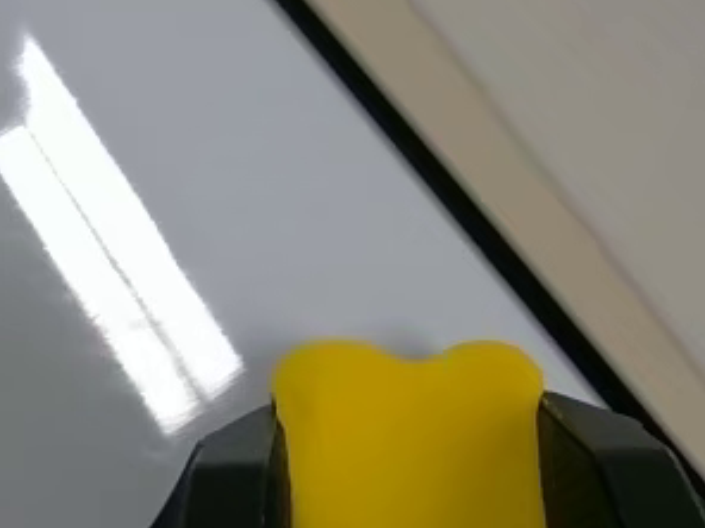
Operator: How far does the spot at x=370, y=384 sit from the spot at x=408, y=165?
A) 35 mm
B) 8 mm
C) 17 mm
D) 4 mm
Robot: A)
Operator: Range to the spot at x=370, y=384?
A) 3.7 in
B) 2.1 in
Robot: A)
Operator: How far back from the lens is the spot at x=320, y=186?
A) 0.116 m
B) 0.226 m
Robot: A)
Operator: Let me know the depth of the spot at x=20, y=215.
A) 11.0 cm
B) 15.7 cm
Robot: A)
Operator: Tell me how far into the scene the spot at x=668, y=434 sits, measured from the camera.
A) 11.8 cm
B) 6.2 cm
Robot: A)
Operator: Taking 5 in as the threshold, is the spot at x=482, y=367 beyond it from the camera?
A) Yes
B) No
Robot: B)
